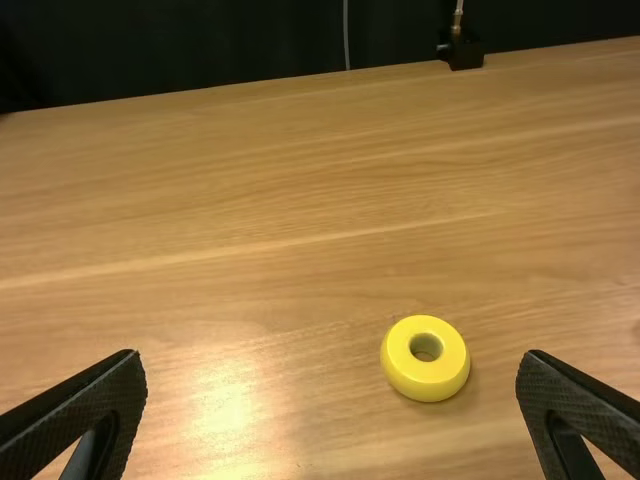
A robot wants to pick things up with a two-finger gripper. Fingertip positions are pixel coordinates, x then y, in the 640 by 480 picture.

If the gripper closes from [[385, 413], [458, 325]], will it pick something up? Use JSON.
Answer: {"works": true}

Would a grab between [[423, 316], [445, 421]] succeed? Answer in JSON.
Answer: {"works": true}

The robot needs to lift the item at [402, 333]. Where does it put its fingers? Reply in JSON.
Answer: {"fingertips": [[364, 349], [487, 382]]}

